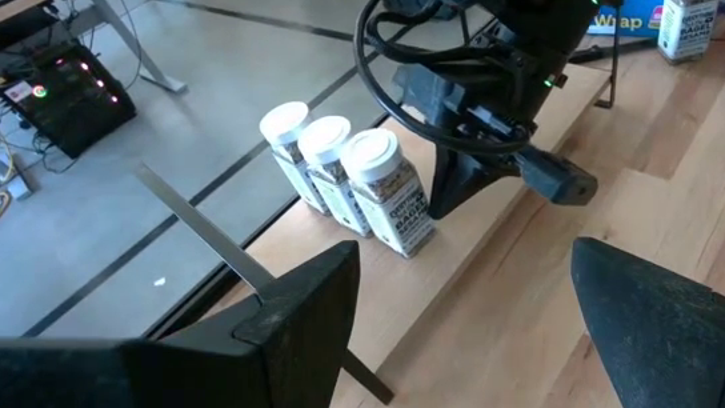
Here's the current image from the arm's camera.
Prompt: Is the gripper going to be short of the white-lidded jar at (325, 135) even after moving 0.1 m in the direction it points? (yes/no)
Response: Yes.

Prompt: How far away from the fingertips is the white-capped jar at (381, 172)?
Response: Roughly 0.198 m.

Prompt: How far left or right should I steer the arm to line up with the white-lidded jar at (325, 135)?
Response: 0.085 m to the left.

